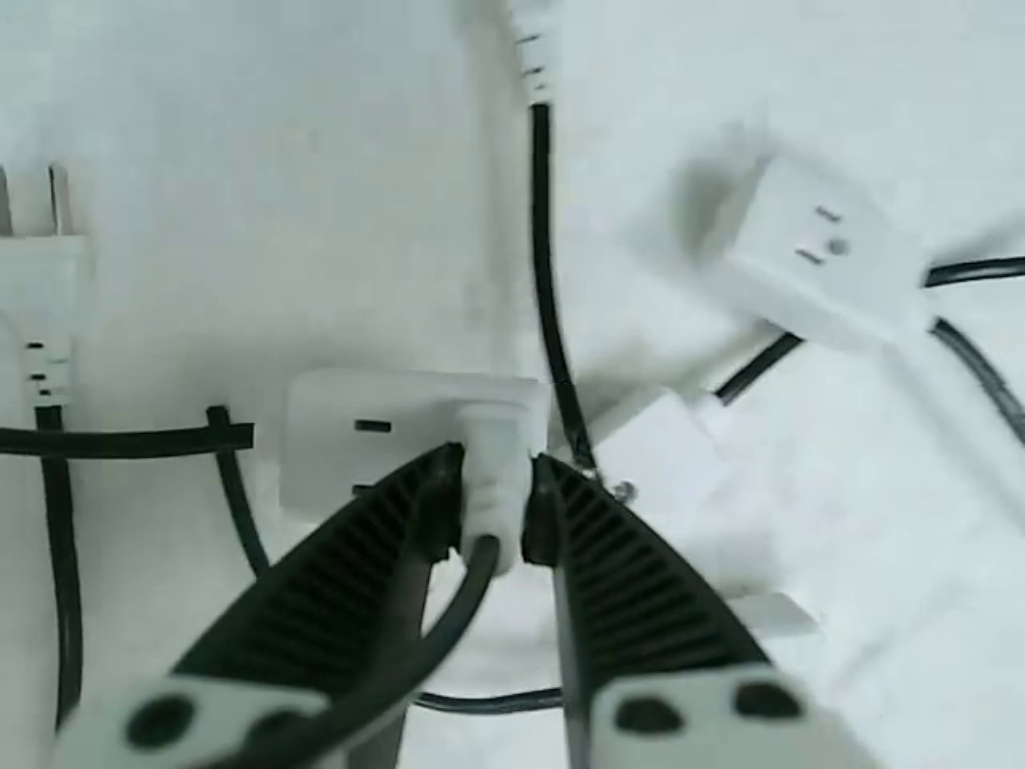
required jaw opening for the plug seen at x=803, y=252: 0.03 meters
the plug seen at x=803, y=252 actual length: 0.05 meters
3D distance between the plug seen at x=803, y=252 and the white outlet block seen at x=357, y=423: 0.11 meters
